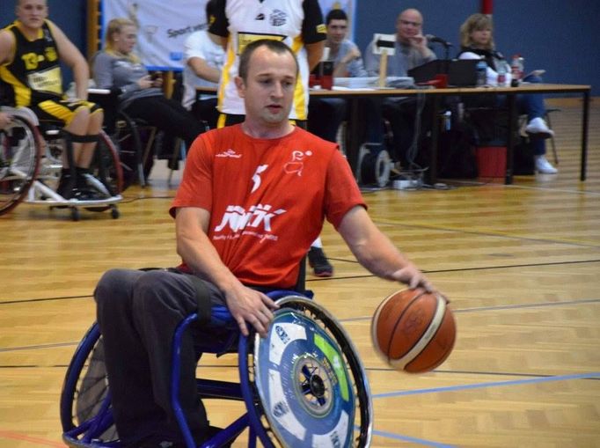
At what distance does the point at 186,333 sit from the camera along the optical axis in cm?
416

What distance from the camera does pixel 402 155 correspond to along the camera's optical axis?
14997mm

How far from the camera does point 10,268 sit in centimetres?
879

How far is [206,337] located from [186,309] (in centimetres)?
24

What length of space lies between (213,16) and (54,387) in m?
2.54

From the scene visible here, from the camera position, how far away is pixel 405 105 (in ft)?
48.6

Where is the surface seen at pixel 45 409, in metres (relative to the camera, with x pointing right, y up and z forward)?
(-0.72, -0.52, 5.47)

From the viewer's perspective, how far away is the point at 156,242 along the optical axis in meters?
9.96

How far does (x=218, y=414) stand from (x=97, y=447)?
3.62 ft

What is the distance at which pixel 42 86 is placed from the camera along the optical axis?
36.5ft

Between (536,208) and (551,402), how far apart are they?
7.03 m

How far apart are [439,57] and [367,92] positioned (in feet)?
40.8

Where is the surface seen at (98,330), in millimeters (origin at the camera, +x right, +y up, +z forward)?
(-474, -250, 4555)

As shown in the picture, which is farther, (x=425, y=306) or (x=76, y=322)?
(x=76, y=322)

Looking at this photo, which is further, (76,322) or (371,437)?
(76,322)

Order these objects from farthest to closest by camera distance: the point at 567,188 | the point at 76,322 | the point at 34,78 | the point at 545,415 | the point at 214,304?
the point at 567,188 → the point at 34,78 → the point at 76,322 → the point at 545,415 → the point at 214,304

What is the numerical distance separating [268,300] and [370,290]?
4.03 m

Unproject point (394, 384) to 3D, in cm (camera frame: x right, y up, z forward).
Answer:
(29, -49, 599)

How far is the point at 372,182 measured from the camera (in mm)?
14472

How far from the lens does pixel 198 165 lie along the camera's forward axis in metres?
4.71

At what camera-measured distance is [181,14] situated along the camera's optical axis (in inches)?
803

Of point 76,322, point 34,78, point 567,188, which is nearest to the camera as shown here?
point 76,322

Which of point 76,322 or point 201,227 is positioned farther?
point 76,322
